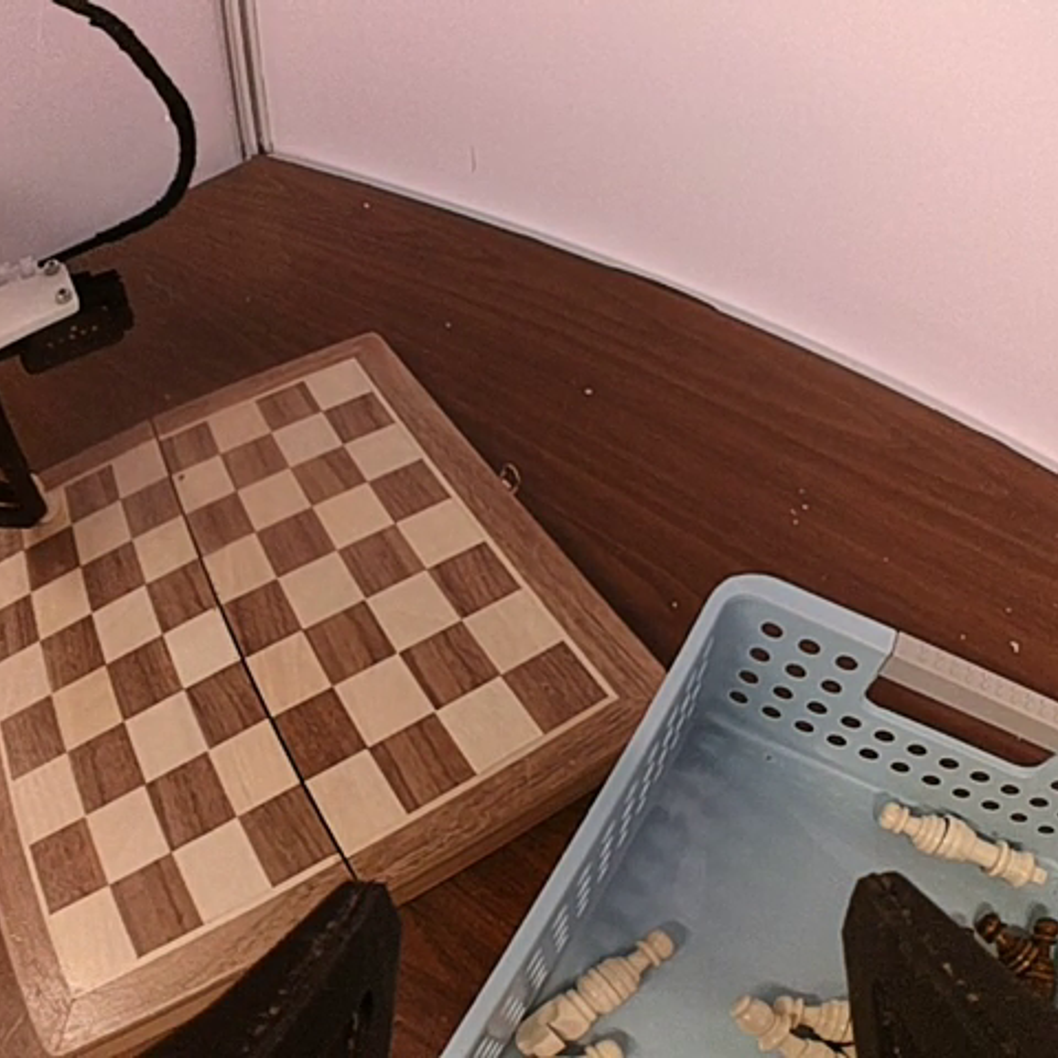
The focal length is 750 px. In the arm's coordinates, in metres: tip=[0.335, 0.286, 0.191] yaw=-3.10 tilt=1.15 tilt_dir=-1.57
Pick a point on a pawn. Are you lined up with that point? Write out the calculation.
Pawn: pixel (827, 1019)
Going straight down, the gripper lands at: (581, 1016)
Offset right in the picture ≈ 0.086 m
Offset up in the picture ≈ -0.007 m
Picture right, in the arm's axes = (cos(yaw), sin(yaw)) = (cos(-3.10), sin(-3.10)) = (-0.999, -0.042)
Picture up, in the arm's axes = (-sin(yaw), cos(yaw)) = (0.042, -0.999)
Move = offset right * picture right + offset up * picture up = 0.086 * (-0.999, -0.042) + (-0.007) * (0.042, -0.999) = (-0.086, 0.003) m
Goal = tip + move = (0.335, 0.286) + (-0.086, 0.003) = (0.249, 0.289) m
Distance to move = sqrt((-0.086)^2 + 0.003^2) = 0.086 m
Lined up (within 0.02 m)? 0.086 >= 0.02, so no
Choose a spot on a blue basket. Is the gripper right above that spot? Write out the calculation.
Blue basket: pixel (728, 832)
Going straight down, the gripper lands at: (581, 1016)
Offset right in the picture ≈ 0.057 m
Offset up in the picture ≈ 0.073 m
Picture right, in the arm's axes = (cos(yaw), sin(yaw)) = (cos(-3.10), sin(-3.10)) = (-0.999, -0.042)
Picture up, in the arm's axes = (-sin(yaw), cos(yaw)) = (0.042, -0.999)
Move = offset right * picture right + offset up * picture up = 0.057 * (-0.999, -0.042) + 0.073 * (0.042, -0.999) = (-0.054, -0.075) m
Goal = tip + move = (0.335, 0.286) + (-0.054, -0.075) = (0.281, 0.211) m
Distance to move = sqrt((-0.054)^2 + (-0.075)^2) = 0.092 m
Lined up (within 0.02 m)? 0.092 >= 0.02, so no
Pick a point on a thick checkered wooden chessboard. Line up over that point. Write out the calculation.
Thick checkered wooden chessboard: pixel (274, 644)
Going straight down, the gripper lands at: (581, 1016)
Offset right in the picture ≈ -0.129 m
Offset up in the picture ≈ 0.132 m
Picture right, in the arm's axes = (cos(yaw), sin(yaw)) = (cos(-3.10), sin(-3.10)) = (-0.999, -0.042)
Picture up, in the arm's axes = (-sin(yaw), cos(yaw)) = (0.042, -0.999)
Move = offset right * picture right + offset up * picture up = -0.129 * (-0.999, -0.042) + 0.132 * (0.042, -0.999) = (0.134, -0.126) m
Goal = tip + move = (0.335, 0.286) + (0.134, -0.126) = (0.469, 0.160) m
Distance to move = sqrt(0.134^2 + (-0.126)^2) = 0.184 m
Already lined up (within 0.02 m)? 0.184 >= 0.02, so no
